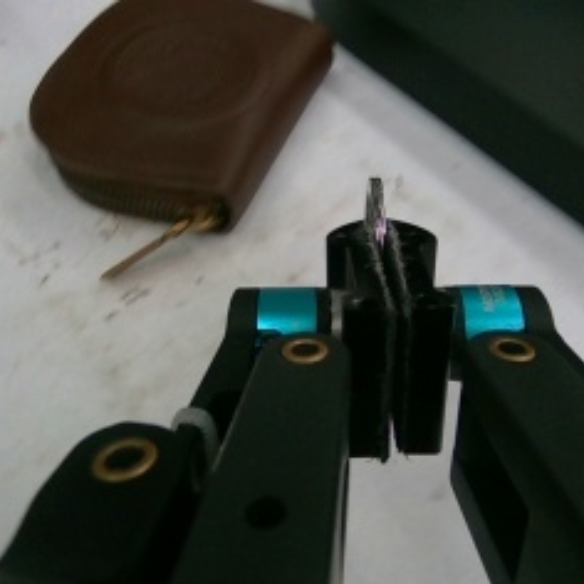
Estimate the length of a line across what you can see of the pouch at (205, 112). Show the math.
Real span ≈ 8.8 cm
Edge pixels: (77, 37), (278, 155)
Span in pixels = sqrt((278 - 77)^2 + (155 - 37)^2) = 233 px
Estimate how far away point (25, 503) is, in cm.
13.8
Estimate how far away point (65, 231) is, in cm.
18.5
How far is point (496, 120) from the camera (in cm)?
20.1
